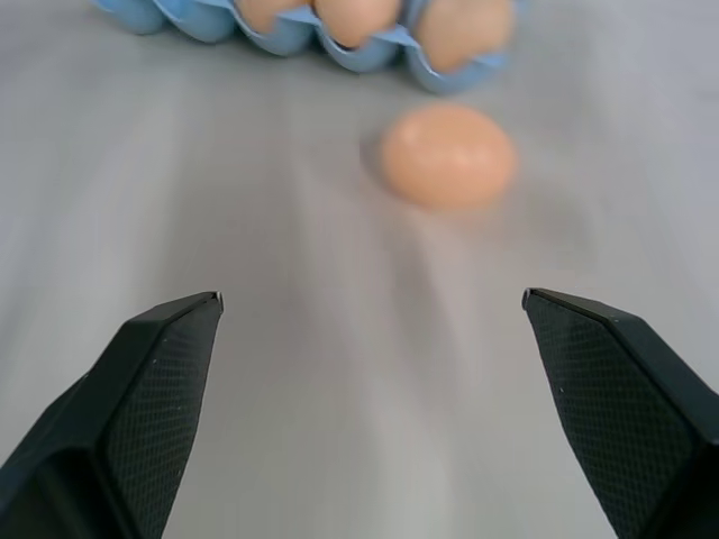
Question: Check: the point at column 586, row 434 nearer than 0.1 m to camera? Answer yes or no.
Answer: yes

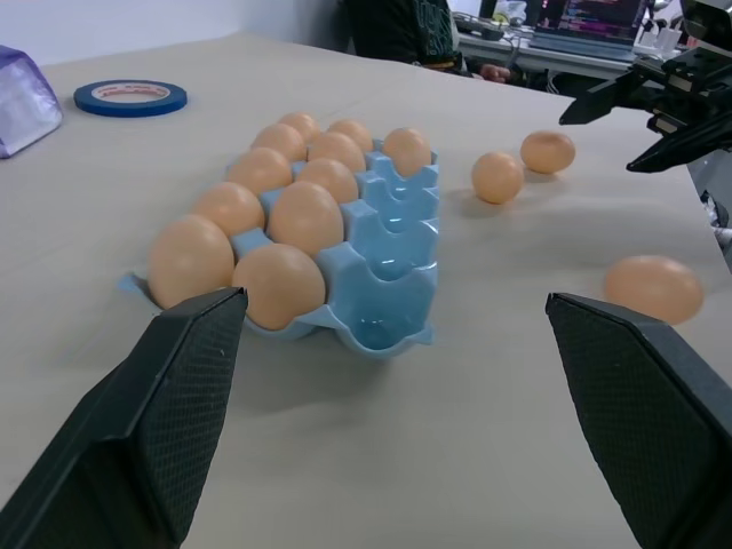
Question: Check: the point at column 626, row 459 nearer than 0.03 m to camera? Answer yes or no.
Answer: no

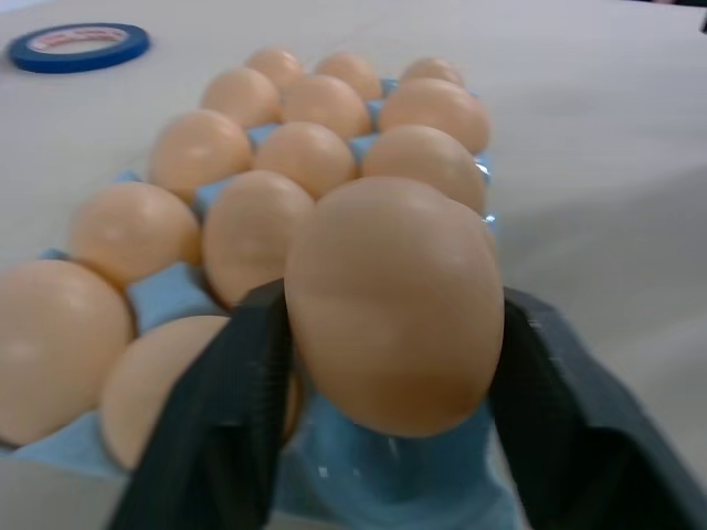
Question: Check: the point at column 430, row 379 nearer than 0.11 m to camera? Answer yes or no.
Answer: yes

